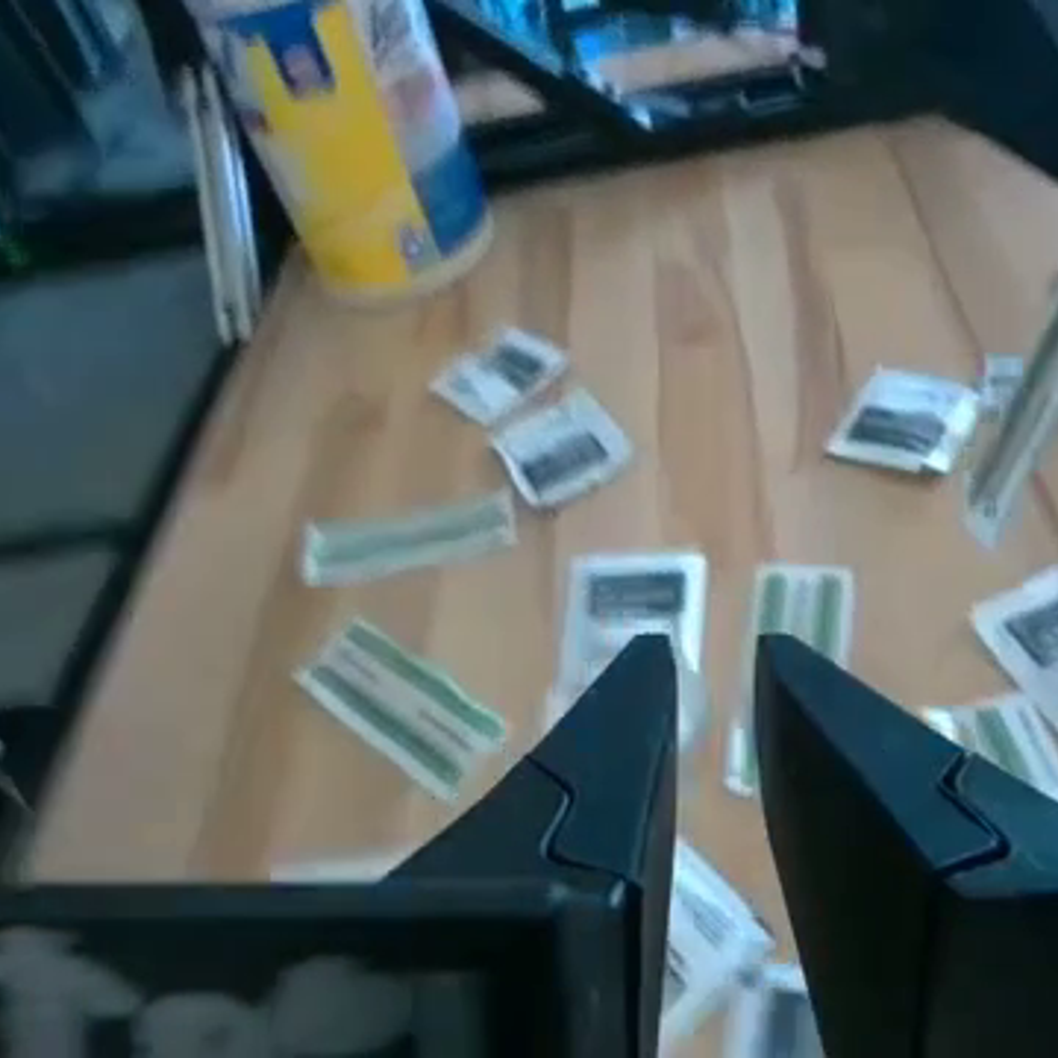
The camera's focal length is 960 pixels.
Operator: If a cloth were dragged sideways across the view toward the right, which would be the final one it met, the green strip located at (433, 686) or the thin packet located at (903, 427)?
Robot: the thin packet
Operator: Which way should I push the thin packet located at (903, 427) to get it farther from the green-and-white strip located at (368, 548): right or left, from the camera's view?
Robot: right
